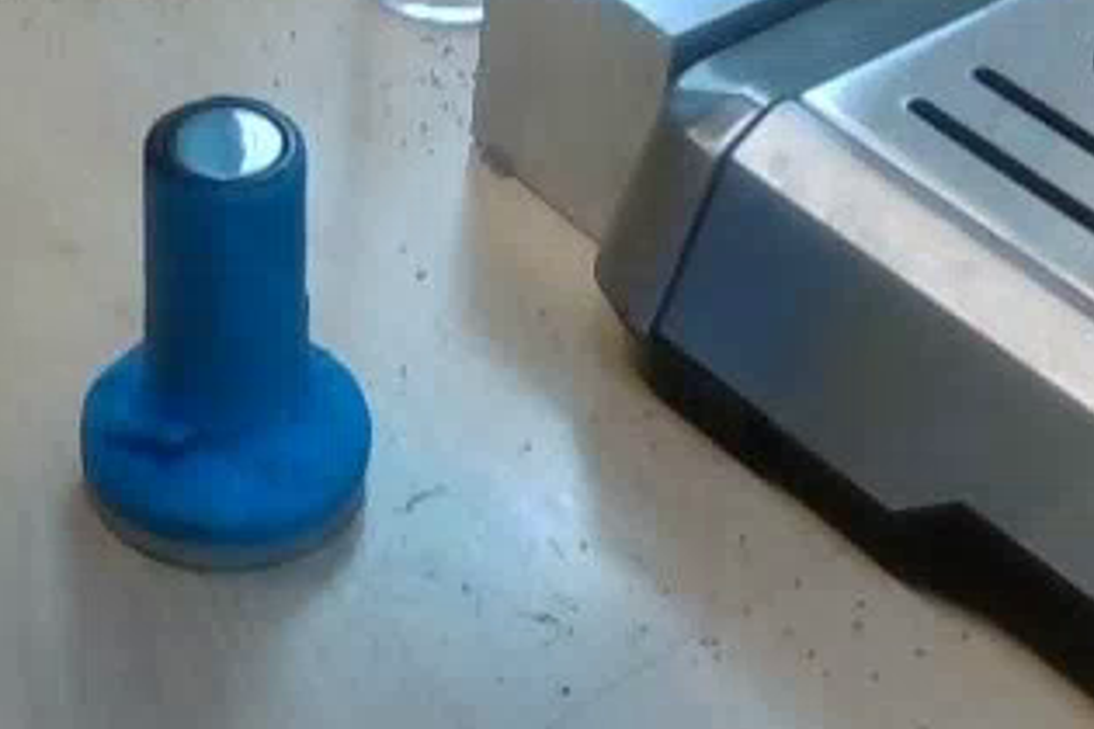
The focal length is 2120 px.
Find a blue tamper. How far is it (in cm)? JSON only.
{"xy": [224, 334], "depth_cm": 33.5}
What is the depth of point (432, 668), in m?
0.345
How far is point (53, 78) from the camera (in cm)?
45.2
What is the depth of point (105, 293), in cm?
40.7
